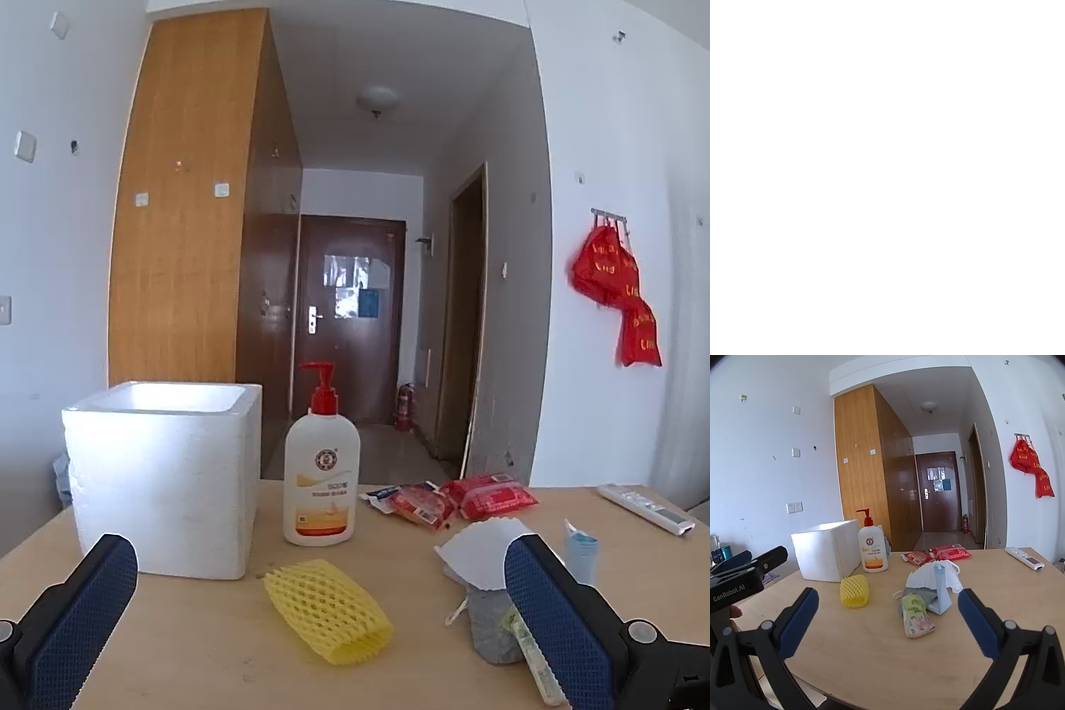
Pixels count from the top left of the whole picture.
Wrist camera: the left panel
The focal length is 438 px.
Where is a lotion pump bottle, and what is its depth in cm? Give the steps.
Location: (321, 484)
Opposite edges: (317, 546), (327, 362)
Size in the image = √((327 - 317)² + (546 - 362)²) = 184 px
Actual size ≈ 19.5 cm
Depth = focal length × actual size / size in the image = 438 × 19.5 / 184 = 46.4 cm
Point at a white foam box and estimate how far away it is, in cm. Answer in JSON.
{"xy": [165, 477], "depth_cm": 35.6}
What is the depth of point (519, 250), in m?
1.812
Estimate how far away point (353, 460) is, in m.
0.454
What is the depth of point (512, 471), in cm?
187.0
